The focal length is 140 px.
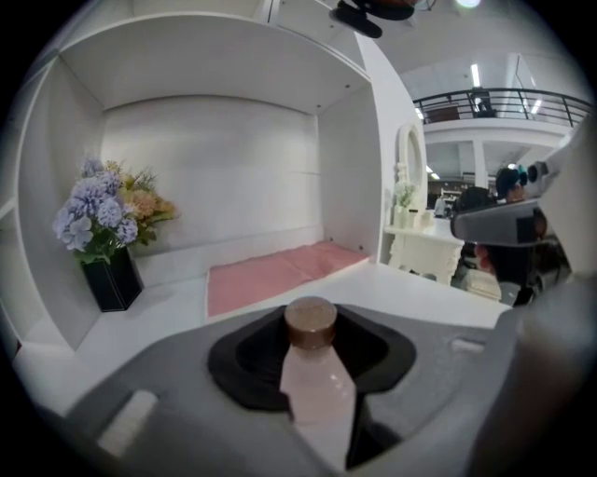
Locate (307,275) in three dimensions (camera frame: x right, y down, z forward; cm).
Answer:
(1.2, 8.1, 29.3)

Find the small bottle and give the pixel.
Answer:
(317, 386)

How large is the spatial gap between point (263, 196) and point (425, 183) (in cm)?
167.9

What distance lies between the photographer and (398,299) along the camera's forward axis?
214 mm

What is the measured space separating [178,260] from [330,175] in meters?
0.50

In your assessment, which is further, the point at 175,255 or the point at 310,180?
the point at 310,180

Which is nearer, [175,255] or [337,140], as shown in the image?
[175,255]

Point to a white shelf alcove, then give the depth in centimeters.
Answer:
(215, 140), 28.9 centimeters

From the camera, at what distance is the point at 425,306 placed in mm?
182

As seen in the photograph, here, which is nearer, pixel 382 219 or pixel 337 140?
pixel 382 219

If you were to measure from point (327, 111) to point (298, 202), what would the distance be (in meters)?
0.33

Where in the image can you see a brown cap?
(311, 322)

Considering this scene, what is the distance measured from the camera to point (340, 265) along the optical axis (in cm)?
32.9

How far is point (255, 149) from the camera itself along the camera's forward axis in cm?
35.0

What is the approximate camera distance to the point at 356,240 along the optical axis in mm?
397

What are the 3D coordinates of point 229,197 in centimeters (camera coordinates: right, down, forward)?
(-19.3, -10.8, 34.2)

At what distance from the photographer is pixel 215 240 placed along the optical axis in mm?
341

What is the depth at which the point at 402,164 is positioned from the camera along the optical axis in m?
0.76

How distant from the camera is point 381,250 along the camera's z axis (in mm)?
841

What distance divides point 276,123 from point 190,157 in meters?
0.27
